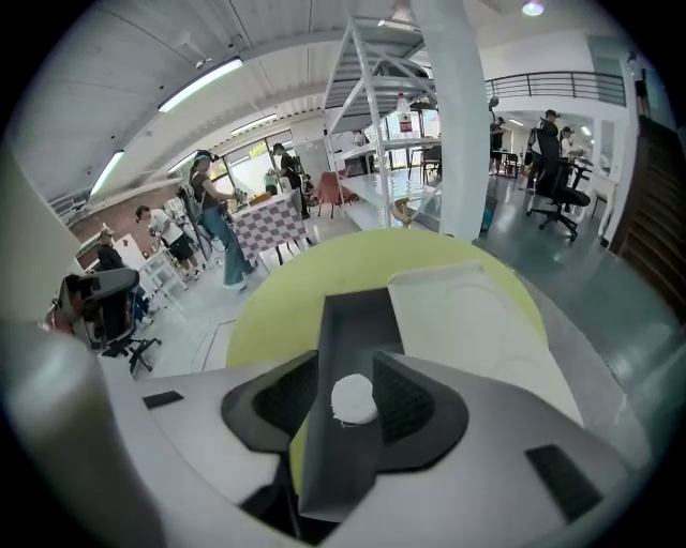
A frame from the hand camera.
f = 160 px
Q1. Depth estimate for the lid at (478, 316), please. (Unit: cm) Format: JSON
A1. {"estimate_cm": 16.1}

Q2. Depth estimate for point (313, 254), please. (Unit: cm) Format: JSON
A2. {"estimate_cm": 49.3}

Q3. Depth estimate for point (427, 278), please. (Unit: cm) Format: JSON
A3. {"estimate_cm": 21.9}

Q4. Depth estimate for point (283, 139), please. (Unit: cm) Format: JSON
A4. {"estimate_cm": 446.0}

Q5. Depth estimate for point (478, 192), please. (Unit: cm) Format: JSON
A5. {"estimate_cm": 84.2}

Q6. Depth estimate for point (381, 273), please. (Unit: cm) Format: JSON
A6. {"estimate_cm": 37.3}

